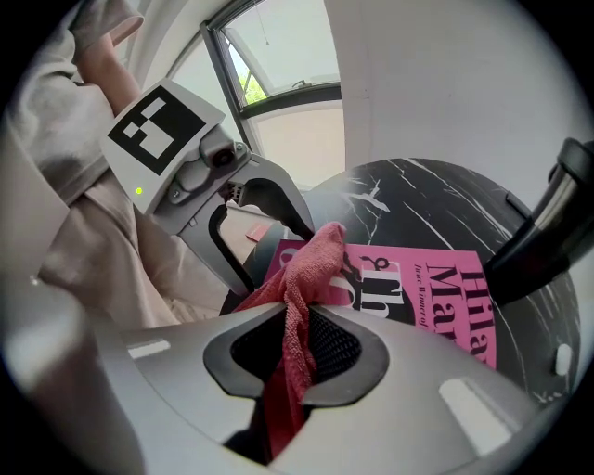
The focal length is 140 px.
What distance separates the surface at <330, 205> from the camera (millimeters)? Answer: ~238 mm.
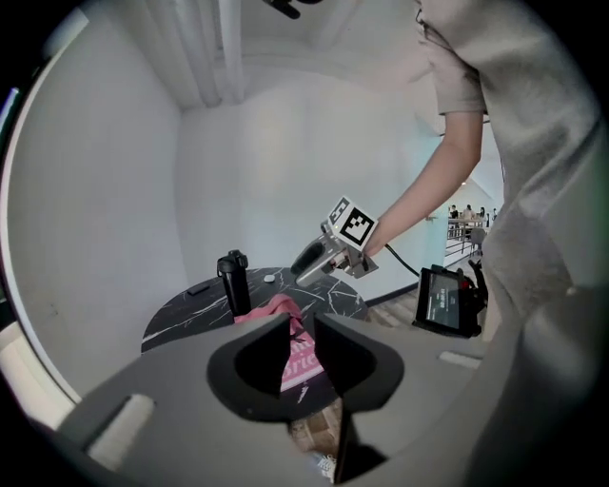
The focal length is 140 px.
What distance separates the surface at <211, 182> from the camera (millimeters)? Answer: ~885 mm.
